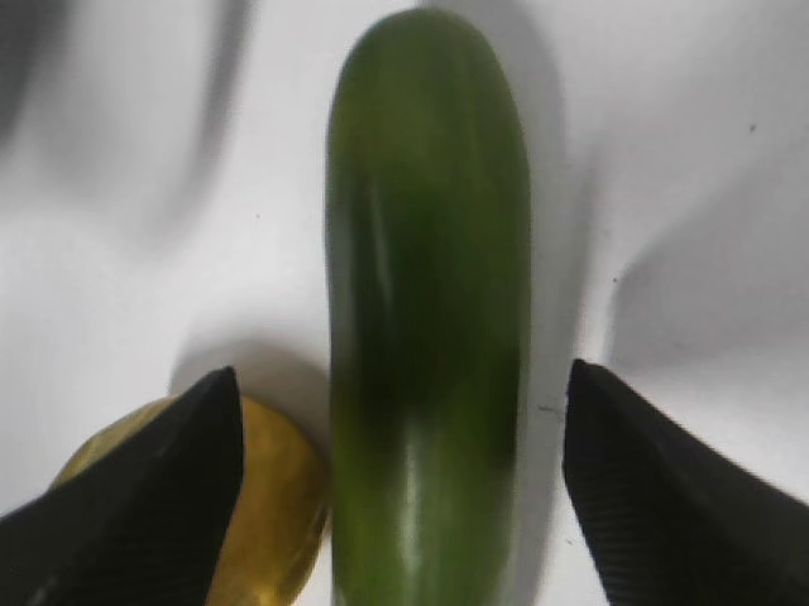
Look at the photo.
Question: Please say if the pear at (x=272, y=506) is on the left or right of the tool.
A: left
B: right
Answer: A

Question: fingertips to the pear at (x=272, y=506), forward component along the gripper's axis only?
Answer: 10 millimeters

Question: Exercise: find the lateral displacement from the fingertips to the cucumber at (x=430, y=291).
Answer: 5 millimeters to the right

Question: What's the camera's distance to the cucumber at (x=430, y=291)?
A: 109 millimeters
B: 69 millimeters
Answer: A

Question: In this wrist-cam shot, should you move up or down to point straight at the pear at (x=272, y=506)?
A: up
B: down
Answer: B

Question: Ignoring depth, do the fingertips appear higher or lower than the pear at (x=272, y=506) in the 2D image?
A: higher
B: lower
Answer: A

